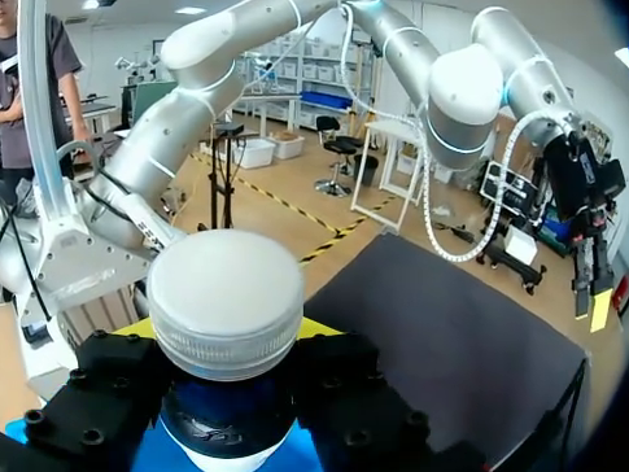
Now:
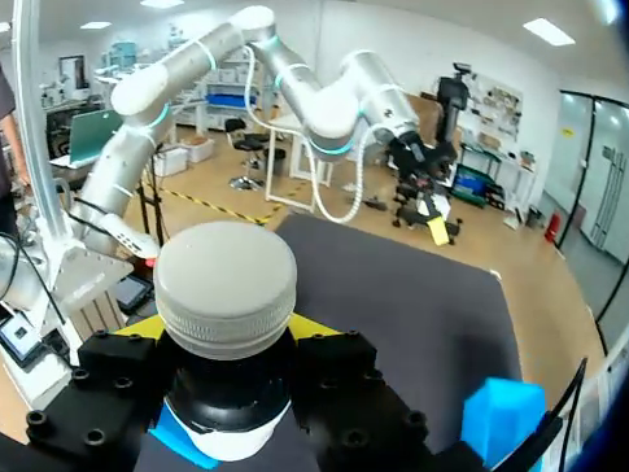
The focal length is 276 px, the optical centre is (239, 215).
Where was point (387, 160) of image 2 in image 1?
[480, 185]
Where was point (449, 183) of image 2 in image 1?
[537, 222]
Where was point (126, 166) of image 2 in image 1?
[168, 135]
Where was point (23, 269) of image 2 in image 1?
[9, 244]
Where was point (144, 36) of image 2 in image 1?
hidden
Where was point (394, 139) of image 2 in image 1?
[558, 139]
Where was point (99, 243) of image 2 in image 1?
[117, 230]
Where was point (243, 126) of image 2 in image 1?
[336, 127]
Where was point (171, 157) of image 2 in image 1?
[256, 149]
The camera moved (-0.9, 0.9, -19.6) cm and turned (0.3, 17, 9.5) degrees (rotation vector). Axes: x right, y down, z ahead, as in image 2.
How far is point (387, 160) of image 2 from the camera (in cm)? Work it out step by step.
Same point in image 1: (480, 185)
Lens distortion: too large to triangulate
Depth by eye ~ 366.9 cm
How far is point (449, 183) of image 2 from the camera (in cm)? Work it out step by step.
Same point in image 1: (537, 222)
Lens distortion: too large to triangulate
Depth by eye ~ 297.5 cm
